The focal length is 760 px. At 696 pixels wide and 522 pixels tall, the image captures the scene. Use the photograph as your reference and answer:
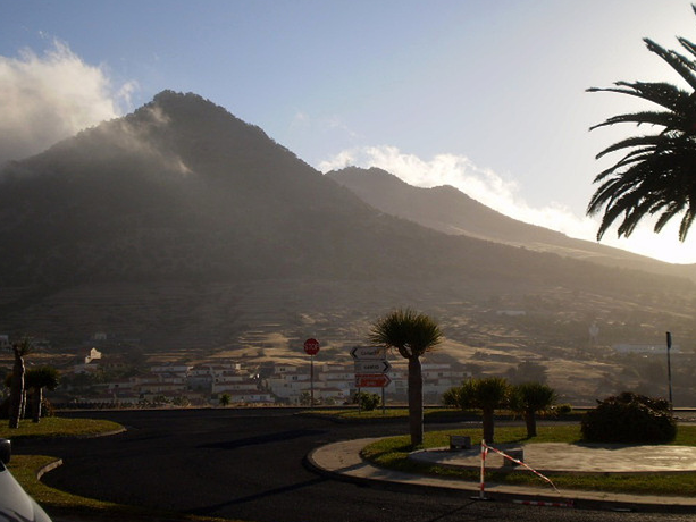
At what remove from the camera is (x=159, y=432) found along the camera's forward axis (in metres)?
25.7

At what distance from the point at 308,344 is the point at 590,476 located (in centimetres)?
2098

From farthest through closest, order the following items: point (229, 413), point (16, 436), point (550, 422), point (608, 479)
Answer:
point (229, 413)
point (550, 422)
point (16, 436)
point (608, 479)

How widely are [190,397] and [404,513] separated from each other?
59.2m

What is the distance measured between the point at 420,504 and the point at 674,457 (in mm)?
7323

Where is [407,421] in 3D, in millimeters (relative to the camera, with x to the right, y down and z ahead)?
(2260, 6150, 29014)

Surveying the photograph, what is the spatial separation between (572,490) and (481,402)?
640 cm

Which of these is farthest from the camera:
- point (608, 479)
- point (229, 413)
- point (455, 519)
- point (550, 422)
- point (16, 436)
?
point (229, 413)

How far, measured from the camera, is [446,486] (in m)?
13.6

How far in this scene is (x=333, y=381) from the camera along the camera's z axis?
79.8m

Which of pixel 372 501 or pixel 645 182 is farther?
pixel 645 182

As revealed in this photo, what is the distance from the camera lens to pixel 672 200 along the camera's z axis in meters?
16.7

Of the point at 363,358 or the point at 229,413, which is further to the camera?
the point at 229,413

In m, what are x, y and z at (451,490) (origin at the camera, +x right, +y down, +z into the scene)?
(1.82, 4.05, 13.37)

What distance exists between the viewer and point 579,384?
78138 mm

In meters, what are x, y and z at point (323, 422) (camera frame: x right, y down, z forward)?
(-0.97, 6.28, 29.40)

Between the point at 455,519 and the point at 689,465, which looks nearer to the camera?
the point at 455,519

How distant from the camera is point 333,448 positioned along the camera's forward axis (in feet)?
64.5

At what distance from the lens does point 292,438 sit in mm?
23164

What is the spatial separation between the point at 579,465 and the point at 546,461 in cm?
86

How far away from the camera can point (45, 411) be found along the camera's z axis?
30.9 m

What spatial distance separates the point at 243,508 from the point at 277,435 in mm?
12284

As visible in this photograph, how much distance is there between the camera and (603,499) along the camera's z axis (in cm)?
1211
